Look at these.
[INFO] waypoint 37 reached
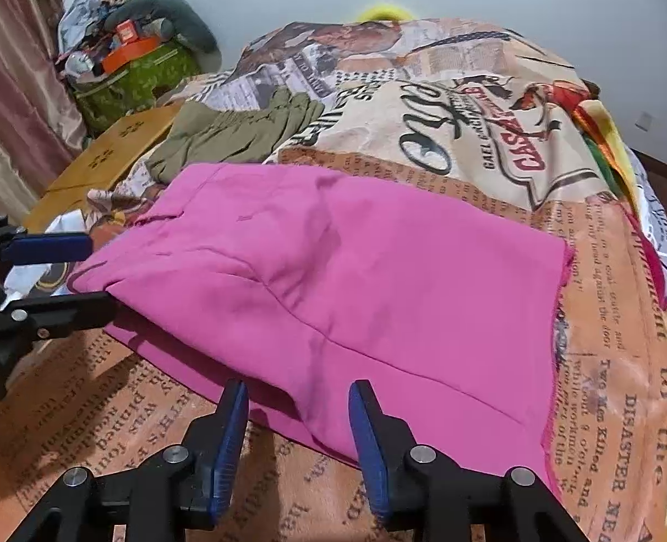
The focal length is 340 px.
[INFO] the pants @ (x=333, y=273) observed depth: 18.5 centimetres
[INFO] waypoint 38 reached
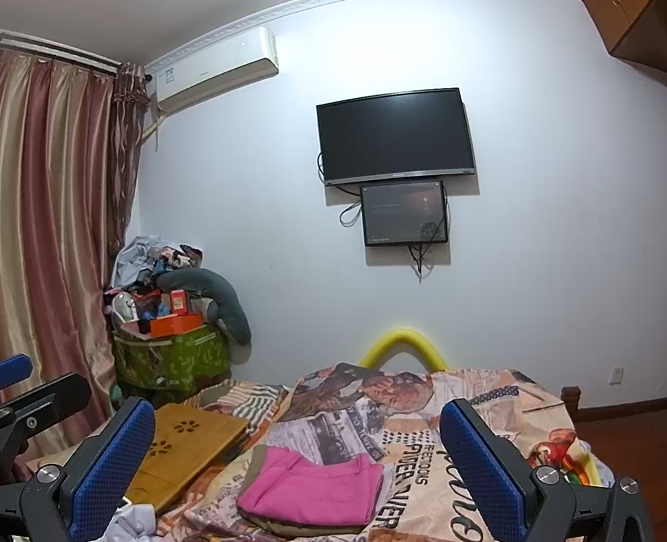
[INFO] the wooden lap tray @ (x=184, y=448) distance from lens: 74.3 centimetres
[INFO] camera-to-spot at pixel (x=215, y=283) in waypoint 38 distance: 177.1 centimetres
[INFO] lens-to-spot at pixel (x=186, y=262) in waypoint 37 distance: 14.6 centimetres
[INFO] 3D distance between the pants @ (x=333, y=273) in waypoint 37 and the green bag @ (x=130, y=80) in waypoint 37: 163.9 centimetres
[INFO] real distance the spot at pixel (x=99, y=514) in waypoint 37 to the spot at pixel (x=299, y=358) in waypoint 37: 10.0 centimetres
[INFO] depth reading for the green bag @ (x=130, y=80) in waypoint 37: 119.5 centimetres
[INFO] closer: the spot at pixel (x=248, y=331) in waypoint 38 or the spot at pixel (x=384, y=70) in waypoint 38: the spot at pixel (x=384, y=70) in waypoint 38
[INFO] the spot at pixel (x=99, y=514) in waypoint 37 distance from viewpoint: 5.0 centimetres
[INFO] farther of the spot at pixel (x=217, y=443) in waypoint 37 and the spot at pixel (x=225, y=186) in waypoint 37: the spot at pixel (x=225, y=186) in waypoint 37
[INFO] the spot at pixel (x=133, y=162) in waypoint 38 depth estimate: 200.5 centimetres
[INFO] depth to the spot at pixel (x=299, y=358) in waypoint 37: 13.9 centimetres
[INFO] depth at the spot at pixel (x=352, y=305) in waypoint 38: 174.3 centimetres
